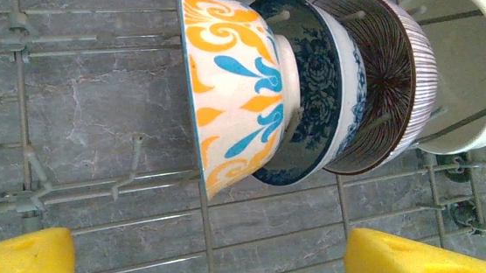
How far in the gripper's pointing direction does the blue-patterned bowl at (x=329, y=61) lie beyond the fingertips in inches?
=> 3.6in
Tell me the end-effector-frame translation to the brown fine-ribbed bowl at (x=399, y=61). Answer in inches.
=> 3.8in to the right, then 0.8in up, then 4.0in forward
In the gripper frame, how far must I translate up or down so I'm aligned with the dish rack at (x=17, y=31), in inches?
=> 0.9in up
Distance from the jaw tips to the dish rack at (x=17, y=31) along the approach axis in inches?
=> 6.5in
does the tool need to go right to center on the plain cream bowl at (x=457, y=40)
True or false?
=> True
